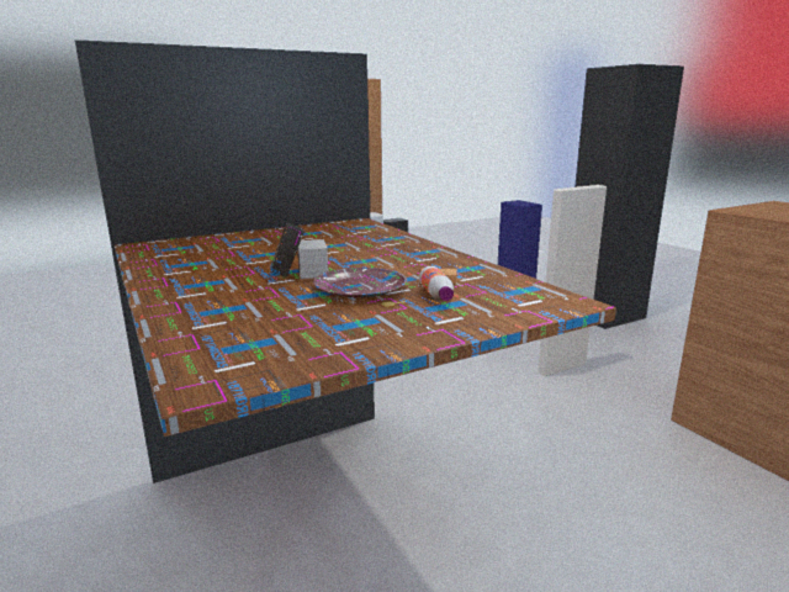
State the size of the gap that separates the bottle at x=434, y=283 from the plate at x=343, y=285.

~2.9 centimeters

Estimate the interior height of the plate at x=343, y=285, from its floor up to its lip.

~1.6 centimeters

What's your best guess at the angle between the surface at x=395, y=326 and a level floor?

~0 degrees

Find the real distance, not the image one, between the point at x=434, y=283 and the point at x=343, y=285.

~23.4 centimeters

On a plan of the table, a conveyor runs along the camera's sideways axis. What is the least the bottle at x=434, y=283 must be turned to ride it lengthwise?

~78 degrees

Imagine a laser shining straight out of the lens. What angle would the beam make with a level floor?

~19 degrees

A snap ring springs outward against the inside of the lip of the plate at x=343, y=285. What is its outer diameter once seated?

~20.8 centimeters

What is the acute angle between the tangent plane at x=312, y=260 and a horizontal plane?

~90 degrees

